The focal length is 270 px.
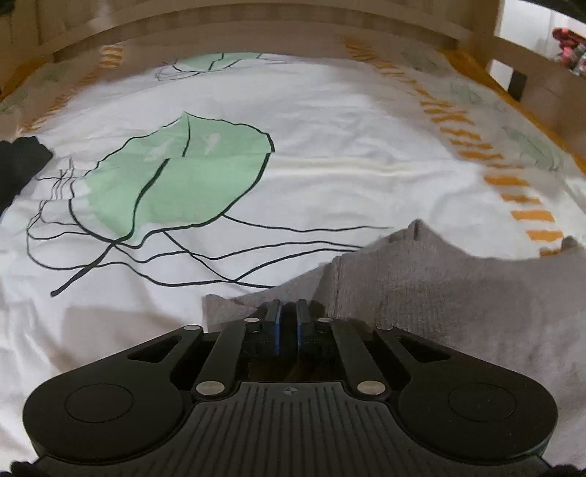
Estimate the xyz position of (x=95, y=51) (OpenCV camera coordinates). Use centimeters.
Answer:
(-69.3, -69.1, 59.2)

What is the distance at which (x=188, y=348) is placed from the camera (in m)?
0.08

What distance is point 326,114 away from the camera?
1.143ft

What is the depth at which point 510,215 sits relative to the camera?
0.760 feet

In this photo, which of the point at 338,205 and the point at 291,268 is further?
the point at 338,205

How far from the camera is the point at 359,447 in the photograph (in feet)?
0.14

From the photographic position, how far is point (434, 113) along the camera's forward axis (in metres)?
0.39

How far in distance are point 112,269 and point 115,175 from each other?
0.13 metres

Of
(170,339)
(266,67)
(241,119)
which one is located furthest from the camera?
(266,67)

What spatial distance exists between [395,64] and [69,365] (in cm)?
88.7

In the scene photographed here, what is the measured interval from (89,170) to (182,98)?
0.634 feet

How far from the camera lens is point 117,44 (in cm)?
61.8

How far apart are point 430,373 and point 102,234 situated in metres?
0.24

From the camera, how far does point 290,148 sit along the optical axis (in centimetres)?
28.1

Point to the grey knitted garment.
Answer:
(457, 293)

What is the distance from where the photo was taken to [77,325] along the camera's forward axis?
135mm

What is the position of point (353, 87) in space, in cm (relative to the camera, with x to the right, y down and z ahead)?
(11.5, -28.2, 41.9)

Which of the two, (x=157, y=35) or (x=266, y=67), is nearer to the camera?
(x=266, y=67)
